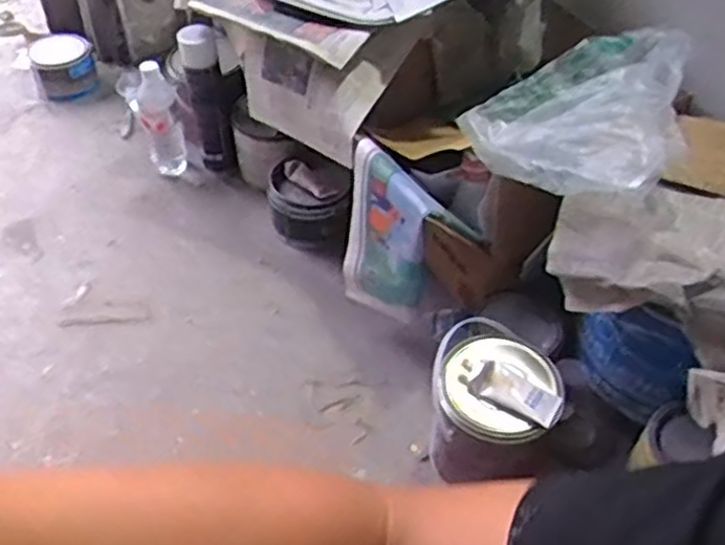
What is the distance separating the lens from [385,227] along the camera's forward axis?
102.6 cm

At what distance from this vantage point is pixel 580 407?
1065mm

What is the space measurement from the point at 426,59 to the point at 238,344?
539 mm

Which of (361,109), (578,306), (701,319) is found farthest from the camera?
(361,109)

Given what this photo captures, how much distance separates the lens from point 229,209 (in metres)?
1.384

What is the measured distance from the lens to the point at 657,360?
94.4 cm

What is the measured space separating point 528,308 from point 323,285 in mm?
343

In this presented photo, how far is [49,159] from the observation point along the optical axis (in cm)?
147.8

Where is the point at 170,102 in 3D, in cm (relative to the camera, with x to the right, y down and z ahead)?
(-34.2, -30.3, 133.6)

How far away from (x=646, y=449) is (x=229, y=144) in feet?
2.860

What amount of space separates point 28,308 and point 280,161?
1.571 feet

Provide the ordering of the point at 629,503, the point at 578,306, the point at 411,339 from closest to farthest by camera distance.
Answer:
the point at 629,503 < the point at 578,306 < the point at 411,339

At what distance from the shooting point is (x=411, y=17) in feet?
3.518

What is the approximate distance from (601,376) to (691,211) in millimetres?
261

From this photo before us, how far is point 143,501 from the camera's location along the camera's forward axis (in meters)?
0.245

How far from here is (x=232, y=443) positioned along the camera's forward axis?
1.087 metres

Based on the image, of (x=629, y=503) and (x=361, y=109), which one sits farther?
(x=361, y=109)

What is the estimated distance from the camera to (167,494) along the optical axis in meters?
0.251

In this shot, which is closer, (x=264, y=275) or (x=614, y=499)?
(x=614, y=499)

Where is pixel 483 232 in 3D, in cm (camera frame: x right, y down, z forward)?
(17.5, -5.8, 108.7)

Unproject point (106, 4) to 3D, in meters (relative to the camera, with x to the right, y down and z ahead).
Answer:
(-0.560, -0.585, 1.643)

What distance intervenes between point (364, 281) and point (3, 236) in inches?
27.26

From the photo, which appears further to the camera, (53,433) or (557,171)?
(53,433)
